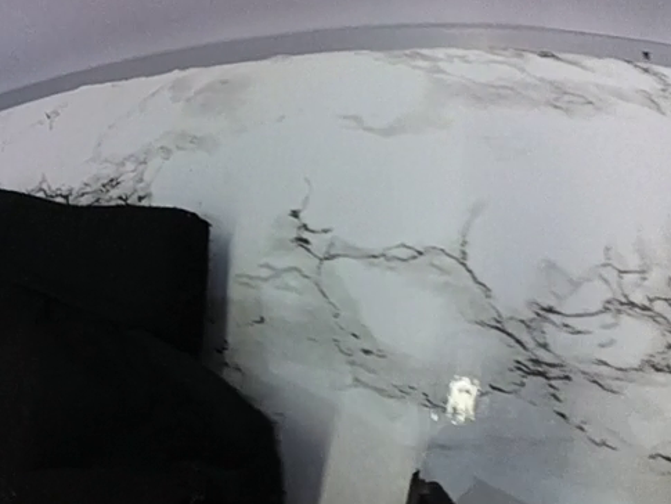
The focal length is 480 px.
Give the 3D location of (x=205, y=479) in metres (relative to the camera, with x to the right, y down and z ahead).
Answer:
(-0.030, 0.054, 0.101)

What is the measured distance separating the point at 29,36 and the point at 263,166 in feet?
0.632

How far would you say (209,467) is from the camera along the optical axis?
0.107m

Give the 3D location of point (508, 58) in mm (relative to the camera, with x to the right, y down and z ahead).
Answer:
(61, -68, 152)

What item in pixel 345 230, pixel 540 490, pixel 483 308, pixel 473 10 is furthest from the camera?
pixel 473 10

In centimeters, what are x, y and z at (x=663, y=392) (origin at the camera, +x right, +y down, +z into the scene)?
(8.4, 3.4, 9.8)

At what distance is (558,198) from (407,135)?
0.051 metres

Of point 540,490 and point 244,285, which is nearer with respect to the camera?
point 540,490

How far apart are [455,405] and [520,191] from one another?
63 mm

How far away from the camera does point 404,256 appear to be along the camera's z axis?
0.436ft

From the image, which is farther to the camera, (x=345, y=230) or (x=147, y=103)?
(x=147, y=103)

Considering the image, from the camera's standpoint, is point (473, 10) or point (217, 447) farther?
point (473, 10)

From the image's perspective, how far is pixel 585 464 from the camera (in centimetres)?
9.8

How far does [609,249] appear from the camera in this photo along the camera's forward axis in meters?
0.117

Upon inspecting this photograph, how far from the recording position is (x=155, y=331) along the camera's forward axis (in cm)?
12.8

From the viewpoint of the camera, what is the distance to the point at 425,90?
0.155m

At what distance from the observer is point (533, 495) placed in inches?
3.87

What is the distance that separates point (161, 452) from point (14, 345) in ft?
0.245

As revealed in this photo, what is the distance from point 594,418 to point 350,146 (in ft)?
0.356

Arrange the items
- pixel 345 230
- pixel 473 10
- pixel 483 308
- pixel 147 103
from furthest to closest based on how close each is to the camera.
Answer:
pixel 147 103 > pixel 473 10 > pixel 345 230 > pixel 483 308

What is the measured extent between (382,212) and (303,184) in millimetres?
28

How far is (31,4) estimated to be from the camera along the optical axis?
7.72 inches

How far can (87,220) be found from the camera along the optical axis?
0.156 m
